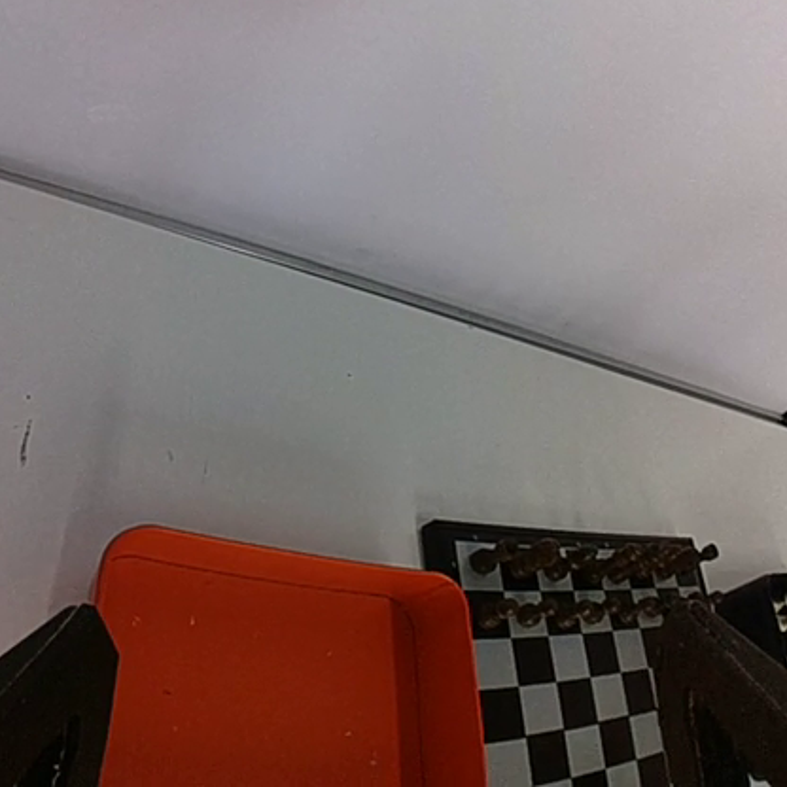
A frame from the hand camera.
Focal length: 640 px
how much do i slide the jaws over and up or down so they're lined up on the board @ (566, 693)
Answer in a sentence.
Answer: Aiming the tool tip at the board @ (566, 693) without moving forward requires 117mm right and 277mm down.
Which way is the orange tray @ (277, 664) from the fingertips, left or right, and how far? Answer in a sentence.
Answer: Measured sideways from the fingers, the position of the orange tray @ (277, 664) is 55mm left.
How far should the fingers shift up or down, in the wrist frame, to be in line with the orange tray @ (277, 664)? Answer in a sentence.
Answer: To line the gripper up with the orange tray @ (277, 664) in its own frame, it must move 199mm down.
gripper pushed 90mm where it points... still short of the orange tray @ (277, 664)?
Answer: Yes
